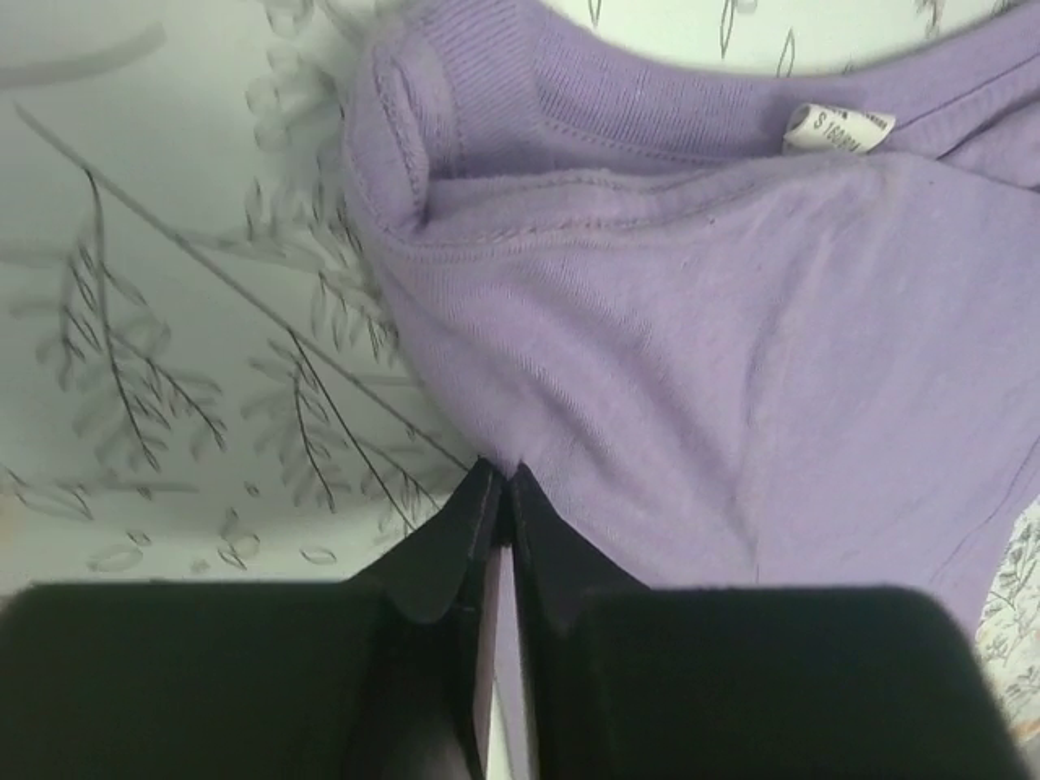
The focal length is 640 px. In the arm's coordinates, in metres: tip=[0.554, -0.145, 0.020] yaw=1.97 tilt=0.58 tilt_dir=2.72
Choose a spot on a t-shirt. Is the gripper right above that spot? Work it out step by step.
T-shirt: at (756, 358)
Where the gripper would land: (499, 470)
Error right in the image ≈ 0.065 m
Error up in the image ≈ 0.020 m
Image right, in the arm's axes = (cos(yaw), sin(yaw)) = (cos(1.97), sin(1.97)) = (-0.389, 0.921)
Image up, in the arm's axes = (-sin(yaw), cos(yaw)) = (-0.921, -0.389)
Move = error right × image right + error up × image up = 0.065 × (-0.389, 0.921) + 0.020 × (-0.921, -0.389) = (-0.044, 0.052) m
Goal = tip + move = (0.554, -0.145) + (-0.044, 0.052) = (0.510, -0.093) m
Distance to move = √((-0.044)² + 0.052²) = 0.068 m
Lined up (within 0.02 m)? 0.068 ≥ 0.02, so no
